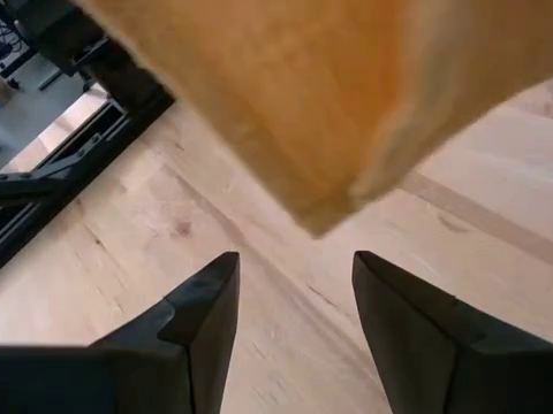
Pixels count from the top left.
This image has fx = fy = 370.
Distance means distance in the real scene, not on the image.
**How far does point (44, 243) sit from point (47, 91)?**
It comes to 282.0 cm.

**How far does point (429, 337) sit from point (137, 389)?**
It comes to 5.4 cm.

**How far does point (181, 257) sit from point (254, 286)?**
It comes to 7.2 cm.

